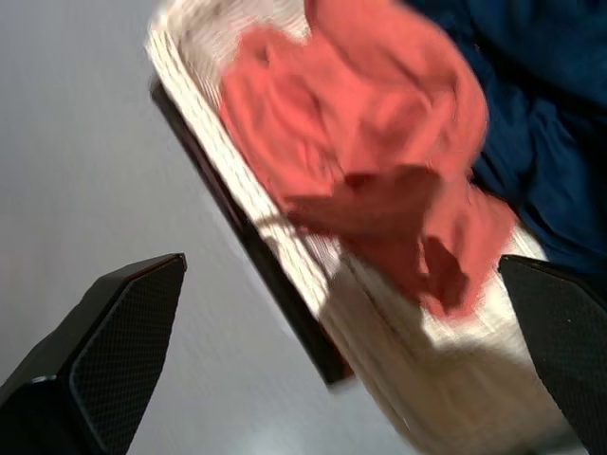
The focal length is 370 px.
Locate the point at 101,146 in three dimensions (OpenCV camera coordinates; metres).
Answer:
(-0.386, -0.163, 0.714)

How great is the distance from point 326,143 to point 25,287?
31.38 inches

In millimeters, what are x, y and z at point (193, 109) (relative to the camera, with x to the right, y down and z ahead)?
(-67, -75, 228)

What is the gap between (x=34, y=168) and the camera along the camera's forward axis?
74.5cm

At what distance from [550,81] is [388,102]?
9.0 cm

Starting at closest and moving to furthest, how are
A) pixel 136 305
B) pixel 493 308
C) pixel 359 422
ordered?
pixel 136 305 < pixel 493 308 < pixel 359 422

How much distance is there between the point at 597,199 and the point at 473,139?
0.387 feet

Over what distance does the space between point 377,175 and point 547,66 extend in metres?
0.106

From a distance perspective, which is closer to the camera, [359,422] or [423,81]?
[423,81]

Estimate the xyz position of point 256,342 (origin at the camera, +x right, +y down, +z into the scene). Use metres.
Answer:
(-0.076, 0.193, 0.639)

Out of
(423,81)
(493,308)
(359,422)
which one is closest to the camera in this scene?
(423,81)

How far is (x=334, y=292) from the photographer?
0.214 metres

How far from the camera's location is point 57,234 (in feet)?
2.386

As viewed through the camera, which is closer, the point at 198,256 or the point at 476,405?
the point at 476,405

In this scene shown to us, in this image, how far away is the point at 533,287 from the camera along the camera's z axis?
0.086 meters

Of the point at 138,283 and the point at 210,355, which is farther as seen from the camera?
the point at 210,355

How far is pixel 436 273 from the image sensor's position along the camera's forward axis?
229 mm

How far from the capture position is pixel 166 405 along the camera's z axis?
0.662 m

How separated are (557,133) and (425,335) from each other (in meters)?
0.149

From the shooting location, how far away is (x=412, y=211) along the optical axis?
0.191m

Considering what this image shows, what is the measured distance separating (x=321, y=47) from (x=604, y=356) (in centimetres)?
19.8

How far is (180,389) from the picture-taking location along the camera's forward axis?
659 millimetres

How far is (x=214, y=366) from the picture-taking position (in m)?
0.649
